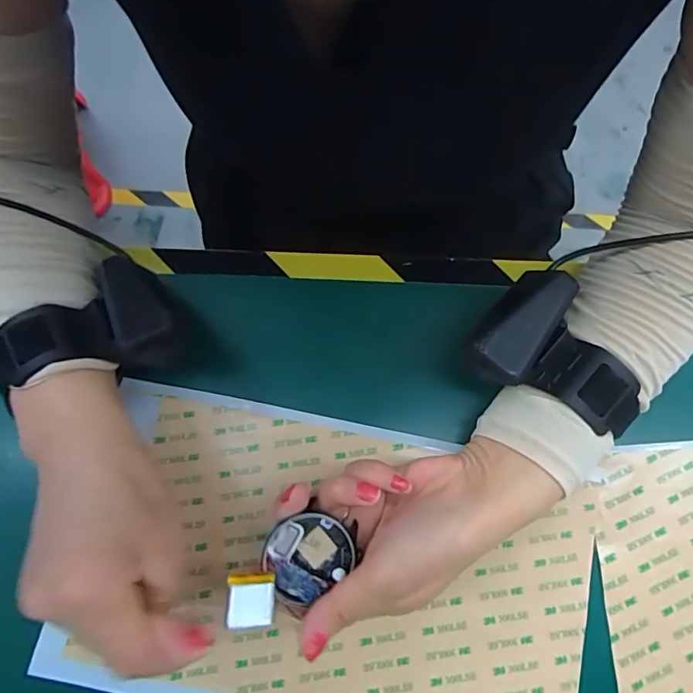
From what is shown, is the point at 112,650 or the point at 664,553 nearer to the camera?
the point at 112,650

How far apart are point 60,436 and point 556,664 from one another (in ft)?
0.943

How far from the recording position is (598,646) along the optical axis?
0.880ft

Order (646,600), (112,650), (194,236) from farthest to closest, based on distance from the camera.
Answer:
(194,236) → (646,600) → (112,650)

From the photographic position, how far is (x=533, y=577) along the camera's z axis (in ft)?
0.916

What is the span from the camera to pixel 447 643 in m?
0.275

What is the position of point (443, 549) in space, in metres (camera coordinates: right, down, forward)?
(0.043, 0.090, 0.217)

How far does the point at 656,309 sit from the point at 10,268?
1.116ft

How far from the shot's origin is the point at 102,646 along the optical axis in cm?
20.4

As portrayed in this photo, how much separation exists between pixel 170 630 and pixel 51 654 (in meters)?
0.126

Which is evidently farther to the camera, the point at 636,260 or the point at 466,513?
the point at 636,260

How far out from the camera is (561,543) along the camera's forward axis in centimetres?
28.2

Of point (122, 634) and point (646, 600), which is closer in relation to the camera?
point (122, 634)

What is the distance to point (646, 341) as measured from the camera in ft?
0.805

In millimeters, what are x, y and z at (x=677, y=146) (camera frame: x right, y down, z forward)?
(154, -93, 222)

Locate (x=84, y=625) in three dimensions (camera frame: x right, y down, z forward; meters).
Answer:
(-0.101, 0.109, 0.201)

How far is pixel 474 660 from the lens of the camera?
0.891 ft

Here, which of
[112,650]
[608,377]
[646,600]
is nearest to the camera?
[112,650]

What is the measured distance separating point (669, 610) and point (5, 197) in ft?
1.433

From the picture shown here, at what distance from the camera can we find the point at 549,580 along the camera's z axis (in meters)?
0.278

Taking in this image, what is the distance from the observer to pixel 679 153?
224mm

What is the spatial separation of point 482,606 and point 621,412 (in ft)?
0.445

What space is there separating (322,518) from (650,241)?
0.226 metres
